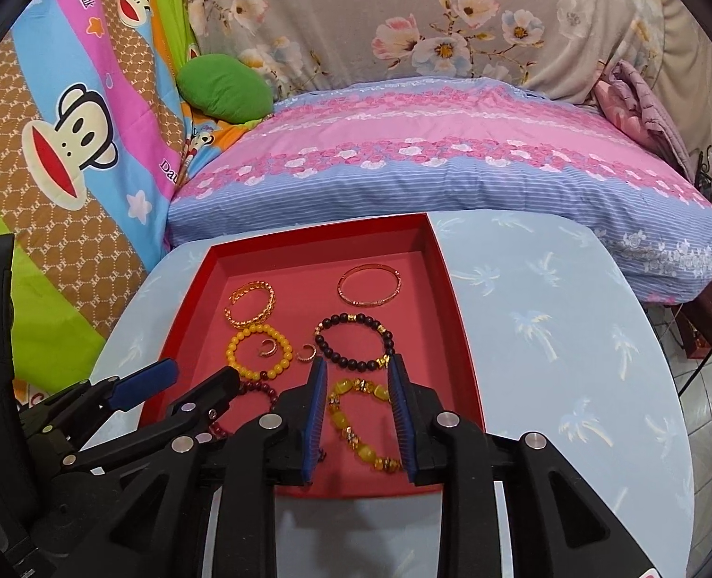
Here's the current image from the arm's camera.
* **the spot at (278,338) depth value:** 256 mm
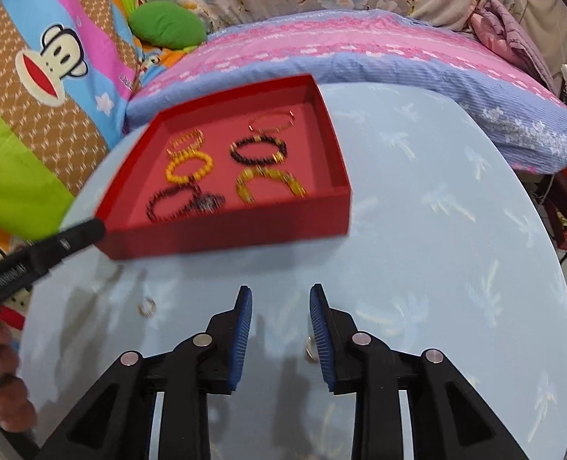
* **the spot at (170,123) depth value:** 336 mm
